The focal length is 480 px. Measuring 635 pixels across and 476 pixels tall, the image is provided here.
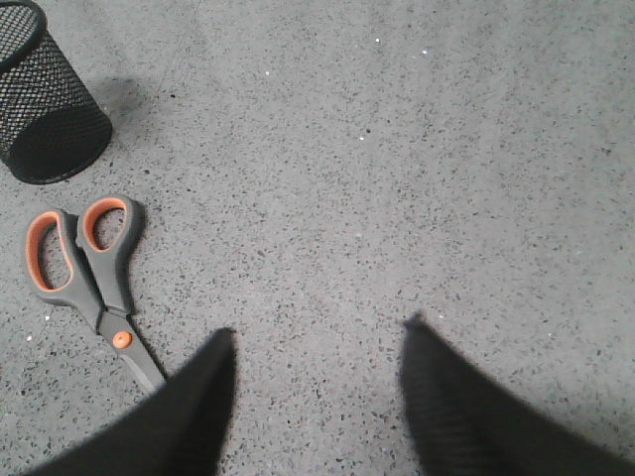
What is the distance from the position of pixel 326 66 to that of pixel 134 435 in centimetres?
36.8

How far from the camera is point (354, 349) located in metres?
0.263

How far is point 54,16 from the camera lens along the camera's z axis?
0.510 metres

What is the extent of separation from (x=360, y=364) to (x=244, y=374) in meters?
0.063

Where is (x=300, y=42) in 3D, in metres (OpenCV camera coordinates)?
(-0.019, -0.164, 0.432)

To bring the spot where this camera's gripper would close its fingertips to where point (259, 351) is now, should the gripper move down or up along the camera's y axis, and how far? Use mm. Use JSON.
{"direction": "down", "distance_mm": 37}

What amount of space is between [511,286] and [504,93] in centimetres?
16.0

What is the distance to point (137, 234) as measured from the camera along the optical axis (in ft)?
1.083

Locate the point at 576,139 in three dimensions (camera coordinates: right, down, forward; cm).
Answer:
(17.0, -5.9, 32.6)

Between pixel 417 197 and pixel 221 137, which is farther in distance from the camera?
pixel 221 137

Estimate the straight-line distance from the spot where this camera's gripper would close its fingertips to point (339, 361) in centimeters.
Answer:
14.9

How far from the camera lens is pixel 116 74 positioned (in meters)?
0.437

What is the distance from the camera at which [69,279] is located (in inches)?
11.91

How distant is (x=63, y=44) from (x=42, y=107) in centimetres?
17.9

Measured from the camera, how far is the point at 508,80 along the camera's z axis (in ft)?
1.203

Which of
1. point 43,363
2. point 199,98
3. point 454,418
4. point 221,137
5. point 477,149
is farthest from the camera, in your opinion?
point 199,98

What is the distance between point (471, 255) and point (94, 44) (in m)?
0.406

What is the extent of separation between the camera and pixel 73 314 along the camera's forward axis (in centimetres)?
30.1

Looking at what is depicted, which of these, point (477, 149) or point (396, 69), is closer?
point (477, 149)

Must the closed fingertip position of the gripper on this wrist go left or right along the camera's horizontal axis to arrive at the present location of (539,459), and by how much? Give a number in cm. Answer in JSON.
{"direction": "right", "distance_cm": 3.2}

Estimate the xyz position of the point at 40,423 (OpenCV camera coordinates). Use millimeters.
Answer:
(-151, 106, 264)

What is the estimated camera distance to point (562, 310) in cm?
26.1

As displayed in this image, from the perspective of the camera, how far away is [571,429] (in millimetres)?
70

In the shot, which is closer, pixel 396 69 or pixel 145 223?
pixel 145 223

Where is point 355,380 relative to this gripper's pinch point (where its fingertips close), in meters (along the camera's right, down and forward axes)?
(0.017, 0.048, 0.137)

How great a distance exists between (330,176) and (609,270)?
0.176m

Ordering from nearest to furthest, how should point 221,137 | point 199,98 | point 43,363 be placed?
point 43,363 → point 221,137 → point 199,98
